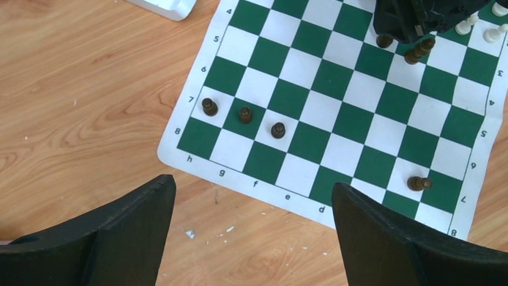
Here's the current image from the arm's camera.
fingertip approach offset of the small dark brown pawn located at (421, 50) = 8 inches
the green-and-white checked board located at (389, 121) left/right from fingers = Right: 6 inches
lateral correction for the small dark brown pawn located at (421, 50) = Right: 7 inches
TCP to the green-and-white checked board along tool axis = 6 inches
